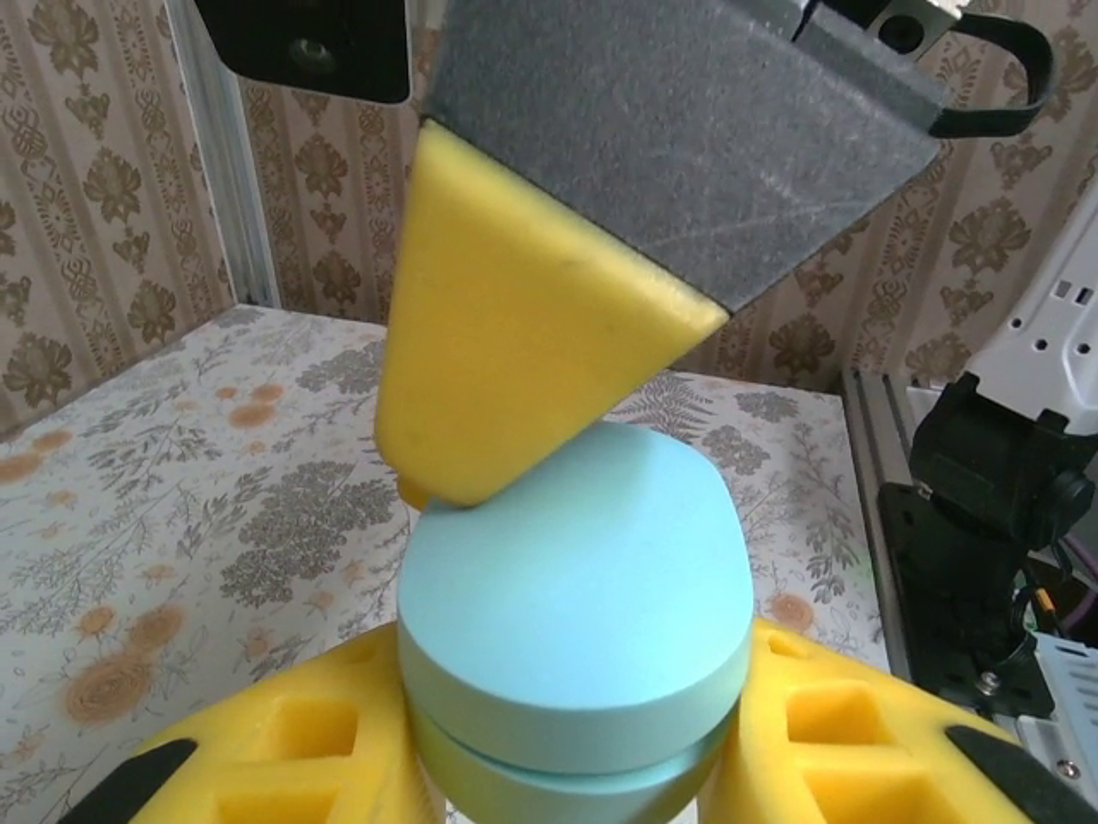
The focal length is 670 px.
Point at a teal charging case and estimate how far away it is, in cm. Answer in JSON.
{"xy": [573, 610], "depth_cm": 7.0}
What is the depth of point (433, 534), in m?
0.080
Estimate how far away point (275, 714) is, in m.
0.068
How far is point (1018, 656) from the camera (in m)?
0.401
